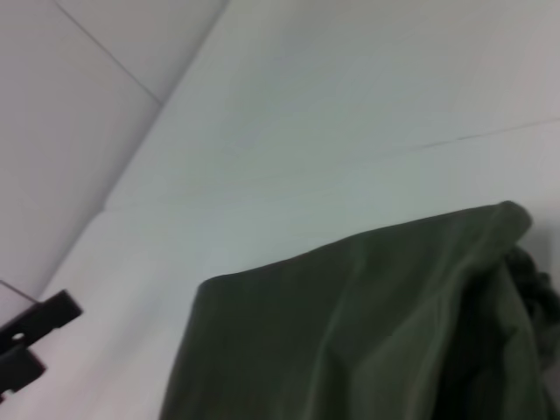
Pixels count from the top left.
(1) In terms of distance to the camera, which is greater: the spot at x=103, y=109 or the spot at x=519, y=137?
Solution: the spot at x=103, y=109
(2) In terms of distance to the camera, which is greater: the spot at x=358, y=61 or the spot at x=430, y=49?
Solution: the spot at x=358, y=61
(3) In terms of distance to the camera, which is greater: the spot at x=220, y=95 or the spot at x=353, y=70?
Solution: the spot at x=220, y=95
(4) Tell me how far into the scene the spot at x=163, y=368 sits, measured from the camera. Answer in mm. A rough figure will do.
Solution: 455 millimeters
(5) dist the spot at x=163, y=368 to the spot at x=430, y=49, in mm? A rough figure will do.
Solution: 366 millimeters
